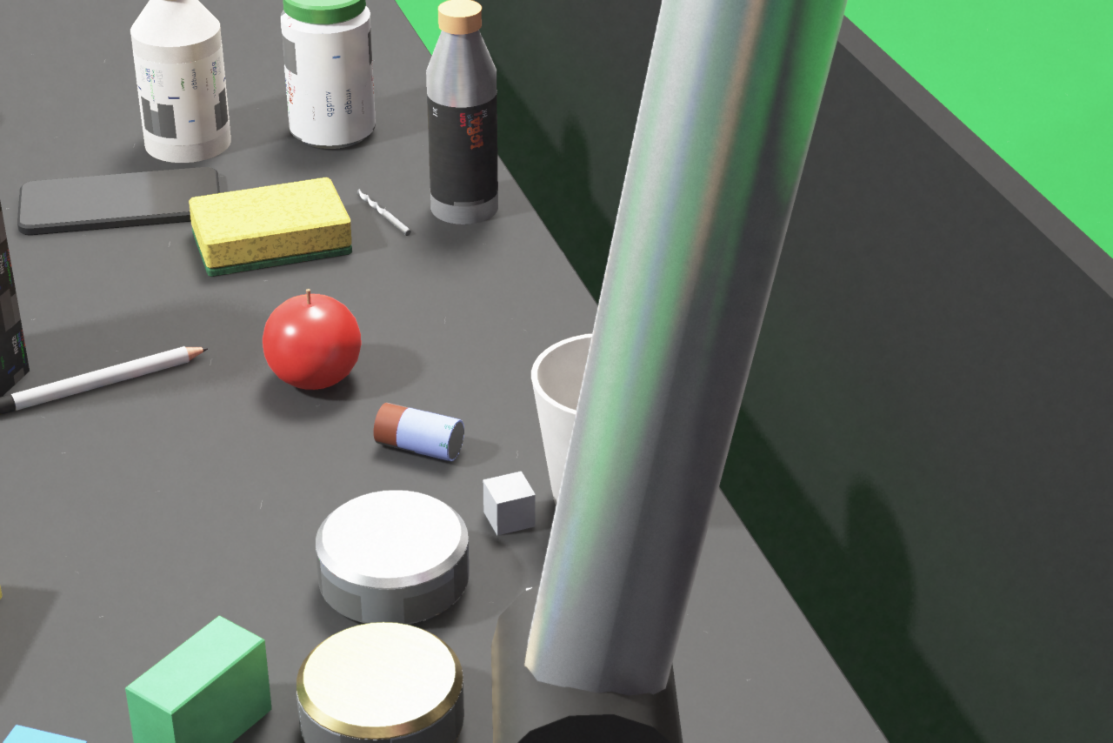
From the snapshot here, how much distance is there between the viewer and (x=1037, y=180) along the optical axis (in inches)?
113.97

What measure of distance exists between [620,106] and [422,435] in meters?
0.469

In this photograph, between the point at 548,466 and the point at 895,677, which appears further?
the point at 895,677

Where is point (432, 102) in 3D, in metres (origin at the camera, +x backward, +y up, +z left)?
(-1.423, 0.191, 0.088)

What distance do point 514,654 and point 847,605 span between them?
47.4cm

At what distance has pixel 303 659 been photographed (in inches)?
42.52

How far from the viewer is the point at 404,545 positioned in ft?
3.624

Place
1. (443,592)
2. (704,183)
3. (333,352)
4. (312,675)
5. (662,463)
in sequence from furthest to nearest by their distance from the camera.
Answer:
(333,352) > (443,592) > (312,675) > (662,463) > (704,183)

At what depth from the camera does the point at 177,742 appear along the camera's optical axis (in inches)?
38.85

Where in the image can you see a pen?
(97, 378)

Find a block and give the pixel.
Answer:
[509,503]

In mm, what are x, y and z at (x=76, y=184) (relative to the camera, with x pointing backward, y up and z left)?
(-1498, 140, 359)

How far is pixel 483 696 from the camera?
1057 millimetres

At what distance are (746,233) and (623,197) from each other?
2.03 inches

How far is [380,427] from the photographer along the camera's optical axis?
1.225 metres

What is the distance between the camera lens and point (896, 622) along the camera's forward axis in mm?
1258

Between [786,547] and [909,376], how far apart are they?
0.272m

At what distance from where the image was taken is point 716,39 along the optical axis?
698mm

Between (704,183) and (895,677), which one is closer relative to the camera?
(704,183)
